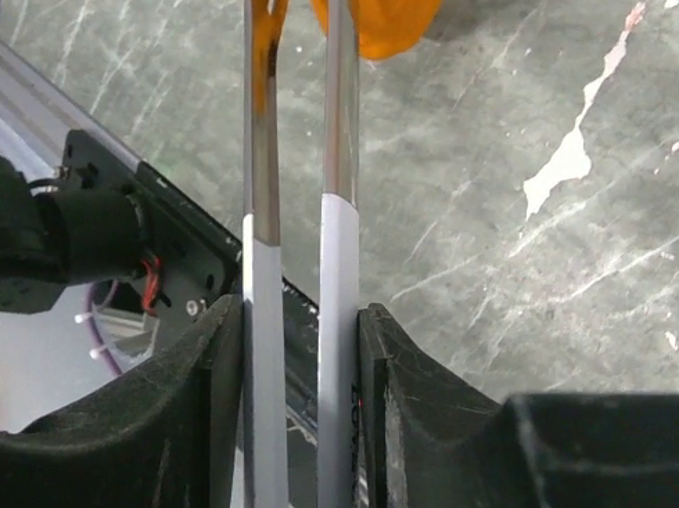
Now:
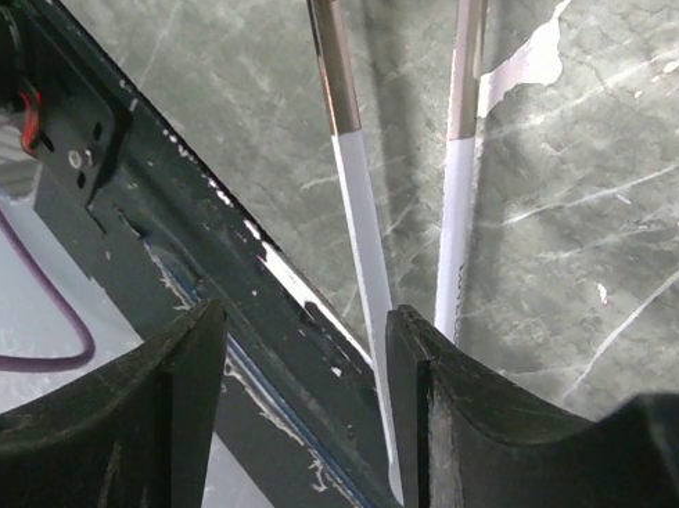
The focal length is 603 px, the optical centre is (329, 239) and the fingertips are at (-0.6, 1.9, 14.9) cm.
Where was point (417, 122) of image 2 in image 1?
[483, 226]
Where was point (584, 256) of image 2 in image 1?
[647, 311]
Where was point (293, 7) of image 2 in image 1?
[367, 156]
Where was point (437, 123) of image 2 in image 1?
[498, 224]
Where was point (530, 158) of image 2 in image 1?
[582, 237]
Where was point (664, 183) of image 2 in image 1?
out of view
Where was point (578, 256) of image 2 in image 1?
[642, 312]
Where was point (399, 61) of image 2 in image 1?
[460, 181]
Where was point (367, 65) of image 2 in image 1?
[434, 189]
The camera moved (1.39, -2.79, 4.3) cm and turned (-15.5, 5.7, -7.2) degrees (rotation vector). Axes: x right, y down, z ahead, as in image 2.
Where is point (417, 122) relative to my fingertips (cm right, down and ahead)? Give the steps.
Match in image 1: (483, 226)
Lens distortion: small
Corrected for the turn = (483, 226) rotated by (15.5, -5.7, 7.2) degrees = (436, 77)
Parallax in y = 77 - 122 = -45 px
Pixels from centre = 77 - 239 = -162 px
Depth = (focal length * move down - pixels from centre * move ahead) / parallax = (603 * (-2.79) - (-162) * 4.3) / (-45) = (-1682.37 - (-696.6)) / (-45) = -985.77 / (-45) = 21.9 cm
Right of the camera = (x - centre x) * depth / focal length = (417 - 329) * 21.9 / 603 = 3.2 cm
Down from the camera = (y - centre y) * depth / focal length = (122 - 239) * 21.9 / 603 = -4.2 cm
From the fingertips = (right, down, depth) - fingertips = (3.2, -4.2, 21.9) - (-0.6, 1.9, 14.9) = (3.8, -6.1, 7.0) cm
Between the fingers? no
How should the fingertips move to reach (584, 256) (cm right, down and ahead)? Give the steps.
Match in image 1: (647, 311)
Lens distortion: small
Corrected for the turn = (647, 311) rotated by (15.5, -5.7, 7.2) degrees = (572, 182)
Parallax in y = 182 - 256 = -74 px
Pixels from centre = 182 - 239 = -57 px
Depth = (focal length * move down - pixels from centre * move ahead) / parallax = (603 * (-2.79) - (-57) * 4.3) / (-74) = (-1682.37 - (-245.1)) / (-74) = -1437.27 / (-74) = 19.4 cm
Right of the camera = (x - centre x) * depth / focal length = (584 - 329) * 19.4 / 603 = 8.2 cm
Down from the camera = (y - centre y) * depth / focal length = (256 - 239) * 19.4 / 603 = 0.5 cm
From the fingertips = (right, down, depth) - fingertips = (8.2, 0.5, 19.4) - (-0.6, 1.9, 14.9) = (8.8, -1.4, 4.5) cm
Between the fingers? no
